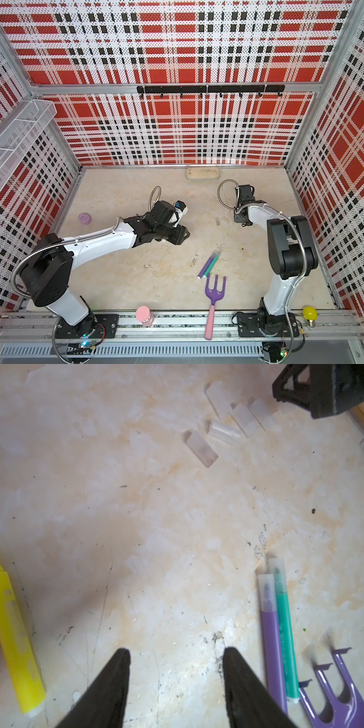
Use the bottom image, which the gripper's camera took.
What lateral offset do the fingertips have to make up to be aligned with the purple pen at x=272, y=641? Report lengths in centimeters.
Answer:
Right: 9.6 cm.
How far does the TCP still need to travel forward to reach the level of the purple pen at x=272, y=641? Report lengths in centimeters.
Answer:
7.8 cm.
